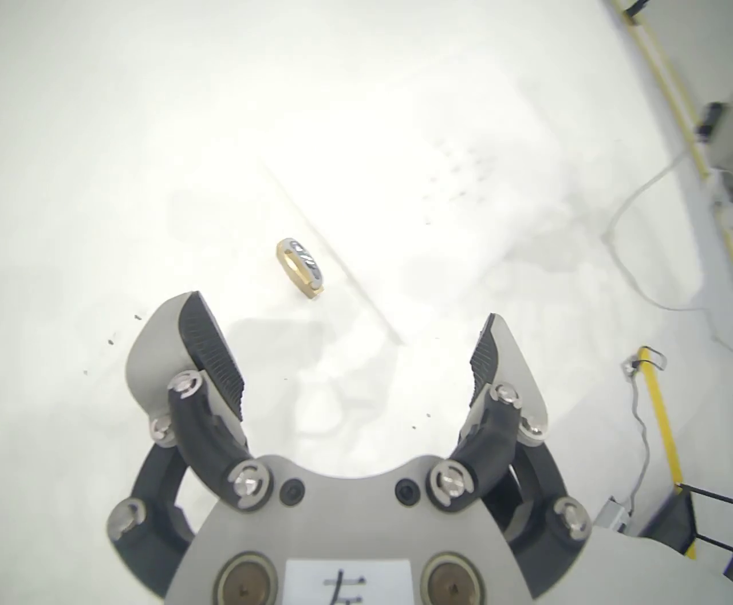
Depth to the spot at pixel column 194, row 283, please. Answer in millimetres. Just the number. 198
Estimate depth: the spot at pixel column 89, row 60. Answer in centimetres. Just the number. 18.1
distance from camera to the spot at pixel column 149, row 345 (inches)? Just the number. 3.2
